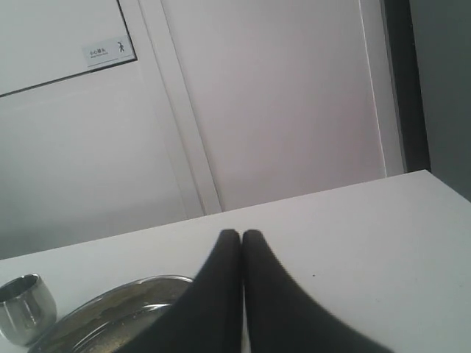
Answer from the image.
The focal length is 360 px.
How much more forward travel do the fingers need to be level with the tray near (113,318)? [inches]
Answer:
approximately 11 inches
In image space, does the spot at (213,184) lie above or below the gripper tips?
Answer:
above
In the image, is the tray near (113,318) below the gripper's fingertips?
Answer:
yes
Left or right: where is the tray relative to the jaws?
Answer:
left
